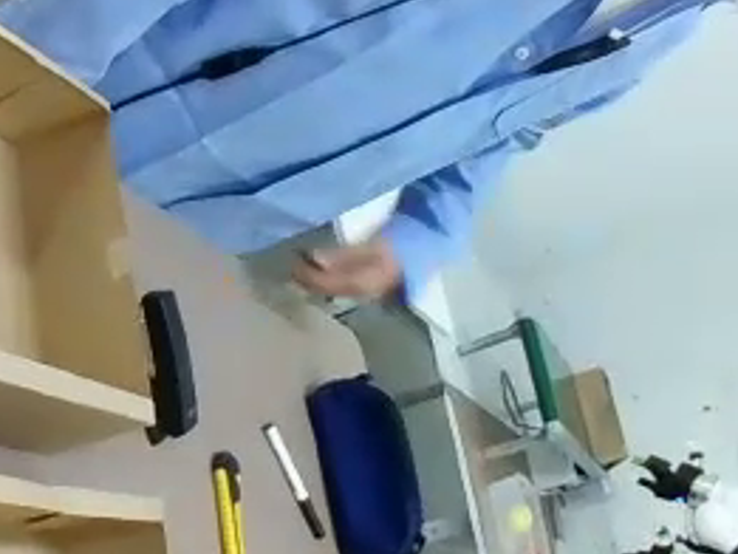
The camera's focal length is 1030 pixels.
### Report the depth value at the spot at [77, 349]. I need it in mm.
around 664 mm

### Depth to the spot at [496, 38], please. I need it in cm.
around 87 cm

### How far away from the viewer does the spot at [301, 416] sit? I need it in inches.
around 43 in

